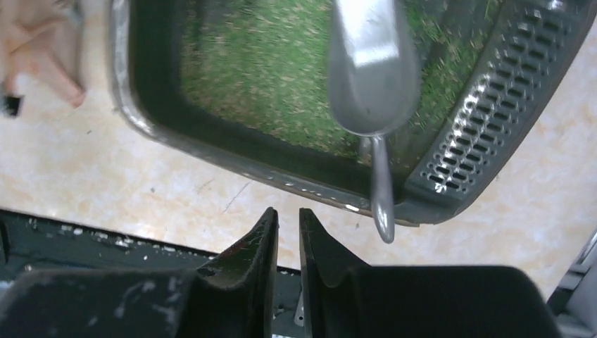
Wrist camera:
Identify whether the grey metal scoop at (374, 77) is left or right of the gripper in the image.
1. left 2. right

2. right

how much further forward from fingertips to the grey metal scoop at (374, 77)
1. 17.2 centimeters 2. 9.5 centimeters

1. 17.2 centimeters

